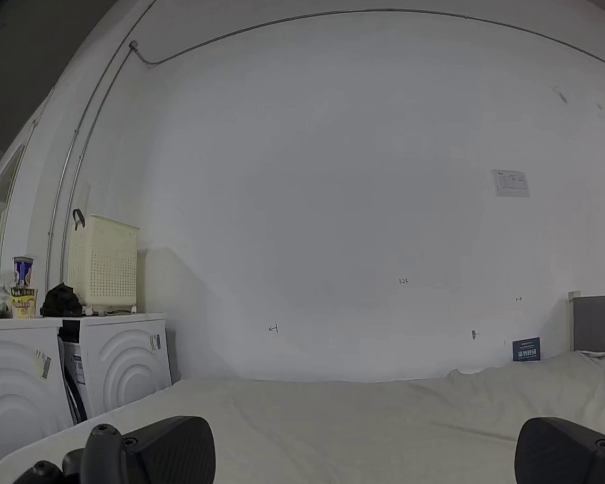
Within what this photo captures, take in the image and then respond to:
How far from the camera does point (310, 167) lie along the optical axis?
4.715 feet

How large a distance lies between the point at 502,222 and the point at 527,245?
0.19 m

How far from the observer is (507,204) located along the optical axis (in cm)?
113.6

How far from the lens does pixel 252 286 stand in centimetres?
136.6

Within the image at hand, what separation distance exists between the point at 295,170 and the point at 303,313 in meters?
0.76

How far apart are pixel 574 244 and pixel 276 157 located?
5.875ft

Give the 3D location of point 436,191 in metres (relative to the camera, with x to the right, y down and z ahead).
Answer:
(0.665, -0.277, 1.244)

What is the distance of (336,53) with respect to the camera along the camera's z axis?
64.12 inches

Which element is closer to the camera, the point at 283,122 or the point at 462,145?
the point at 462,145

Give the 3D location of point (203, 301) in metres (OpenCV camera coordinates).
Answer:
(-0.558, 0.308, 1.421)

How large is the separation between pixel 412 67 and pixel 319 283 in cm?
151.5

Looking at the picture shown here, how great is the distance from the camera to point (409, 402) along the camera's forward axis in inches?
28.58

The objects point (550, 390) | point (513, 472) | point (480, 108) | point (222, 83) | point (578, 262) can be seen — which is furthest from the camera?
point (222, 83)

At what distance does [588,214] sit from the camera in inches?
38.43

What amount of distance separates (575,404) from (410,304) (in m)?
0.83

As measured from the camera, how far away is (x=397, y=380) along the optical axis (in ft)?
3.25

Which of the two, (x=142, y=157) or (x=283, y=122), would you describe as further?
(x=142, y=157)

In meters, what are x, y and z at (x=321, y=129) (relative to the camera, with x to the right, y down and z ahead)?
(0.087, -0.650, 1.482)

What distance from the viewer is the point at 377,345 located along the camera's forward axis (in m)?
1.14

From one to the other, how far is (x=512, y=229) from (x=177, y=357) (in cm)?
199.6

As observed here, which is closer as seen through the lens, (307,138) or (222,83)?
(307,138)

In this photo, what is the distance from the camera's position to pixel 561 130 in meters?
1.13

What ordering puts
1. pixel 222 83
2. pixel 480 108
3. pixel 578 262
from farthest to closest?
pixel 222 83 > pixel 480 108 > pixel 578 262
